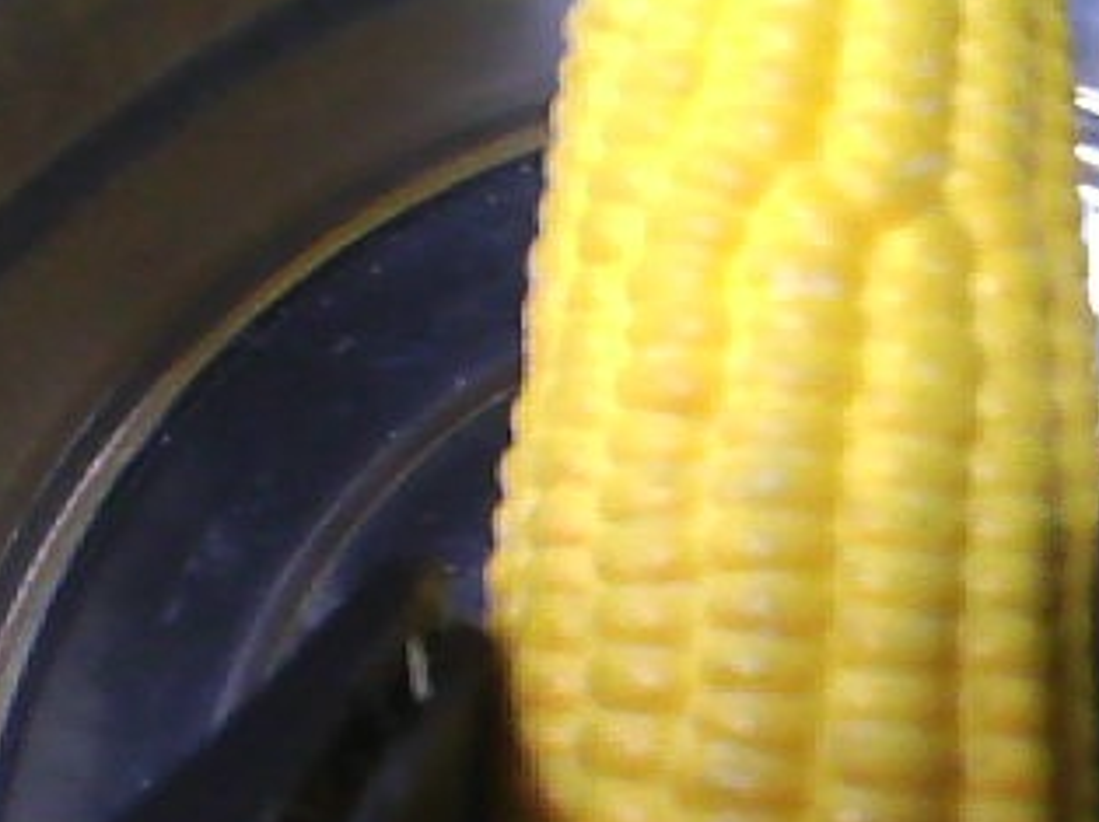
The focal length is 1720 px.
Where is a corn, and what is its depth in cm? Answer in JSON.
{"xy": [803, 470], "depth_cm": 10.5}
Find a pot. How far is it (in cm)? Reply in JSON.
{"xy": [103, 19], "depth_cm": 18.1}
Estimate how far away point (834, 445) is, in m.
0.106
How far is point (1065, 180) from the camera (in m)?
0.123
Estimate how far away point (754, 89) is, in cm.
11.4
